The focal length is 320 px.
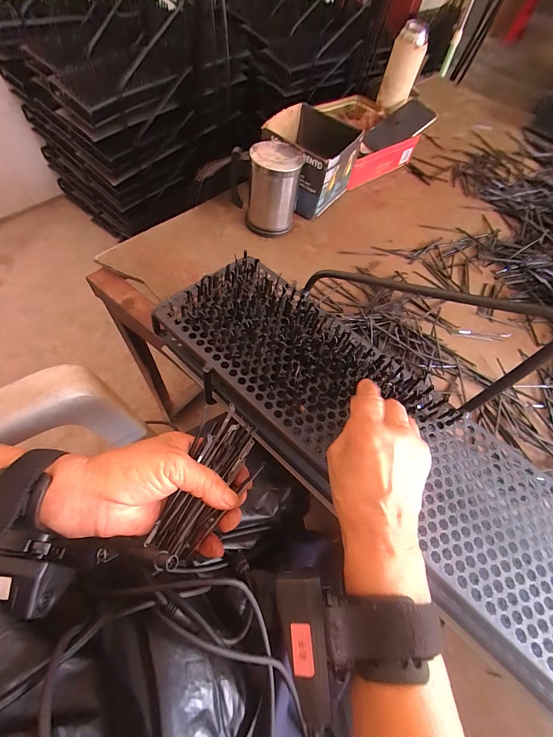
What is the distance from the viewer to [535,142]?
815mm

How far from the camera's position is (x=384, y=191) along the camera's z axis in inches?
24.86

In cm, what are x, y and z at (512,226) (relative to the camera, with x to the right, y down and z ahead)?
(46.6, -28.1, 62.5)

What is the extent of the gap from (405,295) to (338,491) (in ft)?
1.292

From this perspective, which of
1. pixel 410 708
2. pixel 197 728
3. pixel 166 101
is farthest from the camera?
pixel 166 101

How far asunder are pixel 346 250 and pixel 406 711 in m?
0.608

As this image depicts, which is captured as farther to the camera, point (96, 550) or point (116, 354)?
point (116, 354)

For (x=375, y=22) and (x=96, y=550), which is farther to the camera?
(x=375, y=22)

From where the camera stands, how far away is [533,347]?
48.9 cm

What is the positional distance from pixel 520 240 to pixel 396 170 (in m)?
0.292

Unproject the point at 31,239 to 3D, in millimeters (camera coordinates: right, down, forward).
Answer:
(-977, -514, 1264)

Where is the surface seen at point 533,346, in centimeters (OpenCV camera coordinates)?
(39.5, -3.4, 48.9)

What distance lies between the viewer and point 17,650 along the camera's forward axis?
17.4cm

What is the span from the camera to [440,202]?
66.9cm

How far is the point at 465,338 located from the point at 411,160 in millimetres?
488

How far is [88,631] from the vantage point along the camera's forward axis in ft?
0.634

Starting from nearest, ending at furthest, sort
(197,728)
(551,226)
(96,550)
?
(197,728) < (96,550) < (551,226)

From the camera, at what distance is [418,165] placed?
720mm

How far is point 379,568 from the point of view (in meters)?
0.183

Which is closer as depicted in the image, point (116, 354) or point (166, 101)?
point (116, 354)

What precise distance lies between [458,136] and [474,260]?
47.7 centimetres

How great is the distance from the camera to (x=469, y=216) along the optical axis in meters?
0.646

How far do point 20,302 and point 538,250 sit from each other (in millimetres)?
1466
